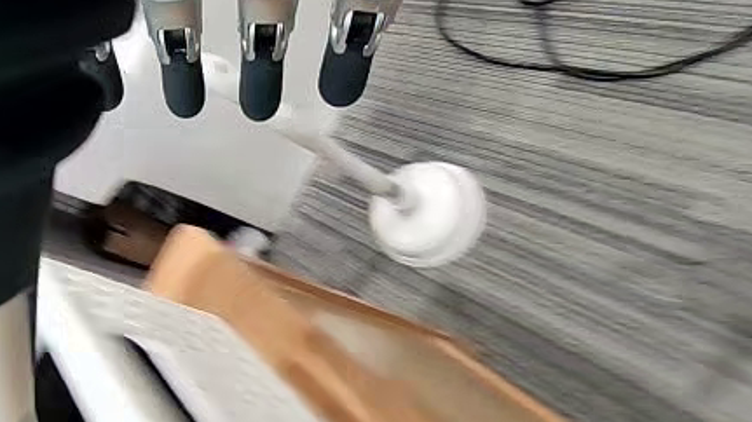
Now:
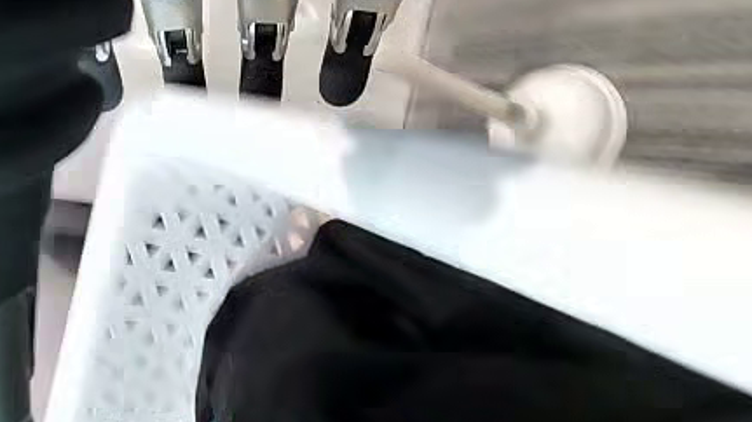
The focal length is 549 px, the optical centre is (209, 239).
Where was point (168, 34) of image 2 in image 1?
on the gripper
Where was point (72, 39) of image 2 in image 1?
on the gripper
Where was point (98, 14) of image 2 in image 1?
on the gripper
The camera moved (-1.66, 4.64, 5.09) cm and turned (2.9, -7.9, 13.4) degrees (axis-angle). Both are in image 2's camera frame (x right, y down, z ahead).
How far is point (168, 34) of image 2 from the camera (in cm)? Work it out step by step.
Match in image 1: it moves with the camera, so can't triangulate
Depth by eye ≈ 14.8 cm
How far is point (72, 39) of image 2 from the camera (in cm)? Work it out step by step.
Match in image 1: it moves with the camera, so can't triangulate
Depth by eye ≈ 5.6 cm
